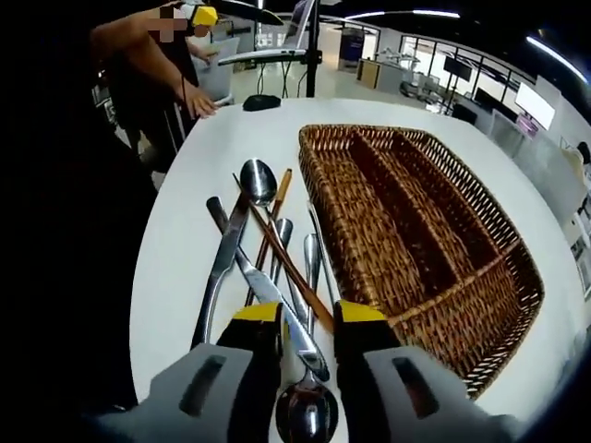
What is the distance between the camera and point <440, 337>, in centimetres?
12.1
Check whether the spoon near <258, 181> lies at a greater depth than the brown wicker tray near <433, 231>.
yes
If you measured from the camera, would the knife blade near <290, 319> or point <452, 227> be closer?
knife blade near <290, 319>
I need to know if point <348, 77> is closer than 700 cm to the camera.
yes
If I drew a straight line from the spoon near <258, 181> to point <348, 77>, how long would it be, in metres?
6.067
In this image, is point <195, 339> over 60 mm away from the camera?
yes
